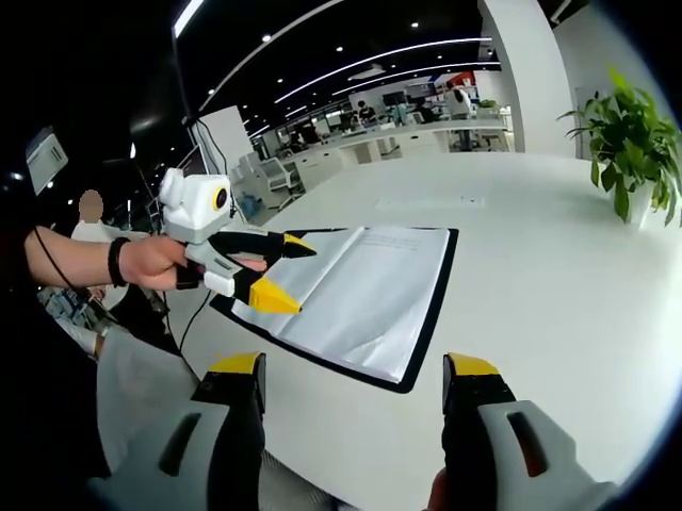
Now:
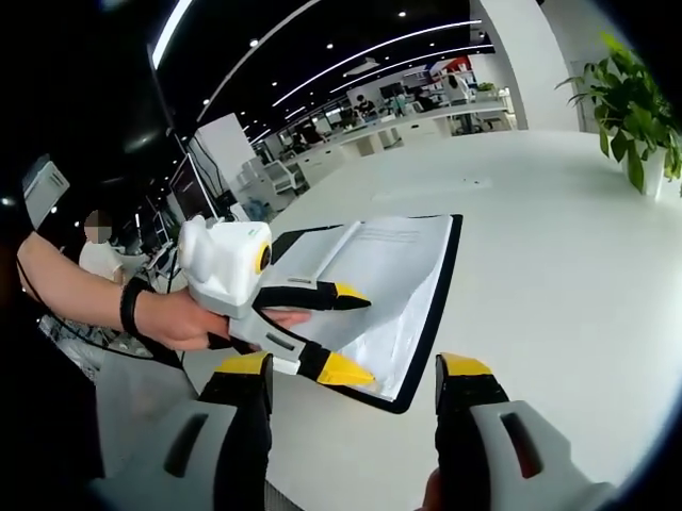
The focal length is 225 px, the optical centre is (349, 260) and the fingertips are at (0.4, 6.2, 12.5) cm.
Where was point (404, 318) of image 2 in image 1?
[405, 319]
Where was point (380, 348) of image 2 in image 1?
[384, 343]
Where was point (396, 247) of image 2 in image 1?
[399, 254]
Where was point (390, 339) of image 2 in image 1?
[392, 335]
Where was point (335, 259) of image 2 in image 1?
[340, 261]
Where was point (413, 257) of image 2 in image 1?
[414, 264]
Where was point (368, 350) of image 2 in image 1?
[372, 344]
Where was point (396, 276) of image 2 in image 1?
[399, 280]
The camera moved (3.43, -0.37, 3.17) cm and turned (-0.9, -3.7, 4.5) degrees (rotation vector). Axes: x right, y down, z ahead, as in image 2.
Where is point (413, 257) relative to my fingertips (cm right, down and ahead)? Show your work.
In image 1: (414, 264)
Lens distortion: small
With the camera's turn undone = (414, 264) rotated by (0.9, 3.7, -4.5) degrees = (430, 255)
Shift in x = 430 − 413 = 17 px
Pixels from centre = 430 − 349 = 81 px
Depth = (focal length × move right − pixels from centre × move ahead) ÷ shift = (225 × 3.43 − 81 × 3.17) ÷ 17 = (771.75 − 256.77) ÷ 17 = 514.98 ÷ 17 = 30.3 cm
Right of the camera ≈ 8.9 cm
Down from the camera ≈ -0.5 cm
Offset = (right, down, depth) − fingertips = (8.9, -0.5, 30.3) − (0.4, 6.2, 12.5) = (8.5, -6.7, 17.8) cm
Would the fingertips close on that exact spot? no
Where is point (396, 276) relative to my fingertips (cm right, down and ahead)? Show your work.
In image 1: (399, 280)
Lens distortion: small
With the camera's turn undone = (399, 280) rotated by (0.9, 3.7, -4.5) degrees = (416, 272)
Shift in x = 416 − 396 = 20 px
Pixels from centre = 416 − 349 = 67 px
Depth = (focal length × move right − pixels from centre × move ahead) ÷ shift = (225 × 3.43 − 67 × 3.17) ÷ 20 = (771.75 − 212.39) ÷ 20 = 559.36 ÷ 20 = 28.0 cm
Right of the camera ≈ 6.0 cm
Down from the camera ≈ 2.0 cm
Offset = (right, down, depth) − fingertips = (6.0, 2.0, 28.0) − (0.4, 6.2, 12.5) = (5.6, -4.2, 15.5) cm
Would the fingertips close on that exact spot? no
